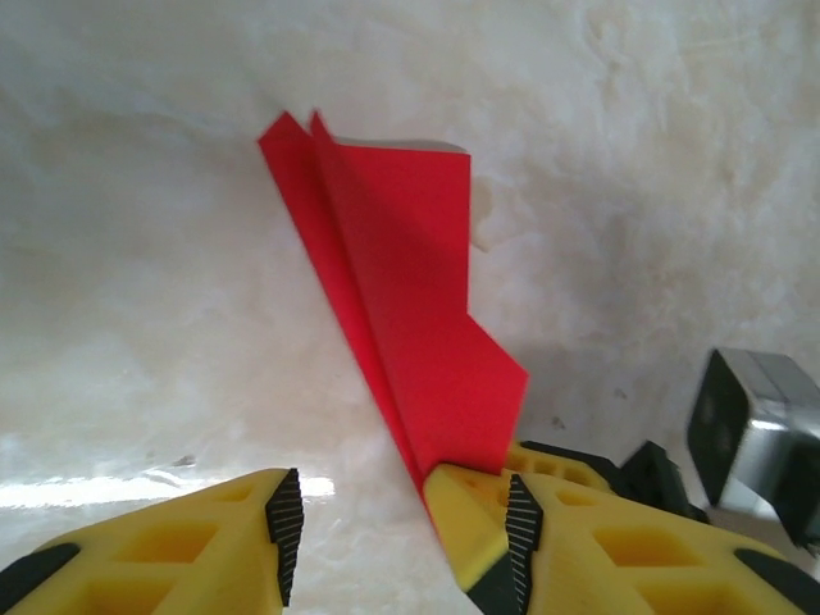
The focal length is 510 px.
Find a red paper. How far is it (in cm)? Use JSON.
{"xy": [379, 214], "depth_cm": 17.4}
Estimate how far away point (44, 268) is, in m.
0.125
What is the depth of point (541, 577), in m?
0.076
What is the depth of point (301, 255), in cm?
16.3
